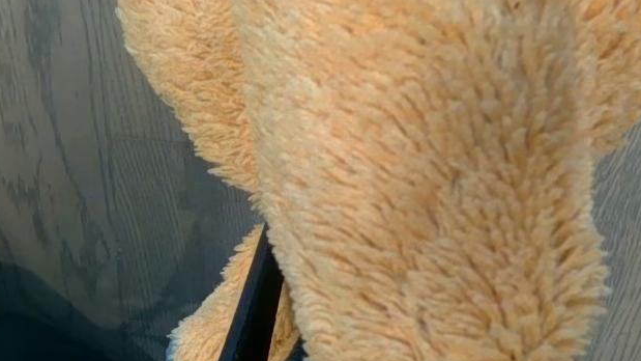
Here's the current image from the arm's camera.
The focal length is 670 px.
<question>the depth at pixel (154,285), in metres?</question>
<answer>around 0.509 metres</answer>
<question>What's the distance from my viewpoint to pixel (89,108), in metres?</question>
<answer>around 0.455 metres</answer>
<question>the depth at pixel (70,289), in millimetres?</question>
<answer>around 520 millimetres</answer>
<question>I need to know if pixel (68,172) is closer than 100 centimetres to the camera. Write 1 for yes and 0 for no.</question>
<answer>1</answer>
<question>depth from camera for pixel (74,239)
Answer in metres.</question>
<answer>around 0.500 metres</answer>
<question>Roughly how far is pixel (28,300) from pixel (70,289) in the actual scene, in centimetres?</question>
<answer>around 4.0 centimetres</answer>
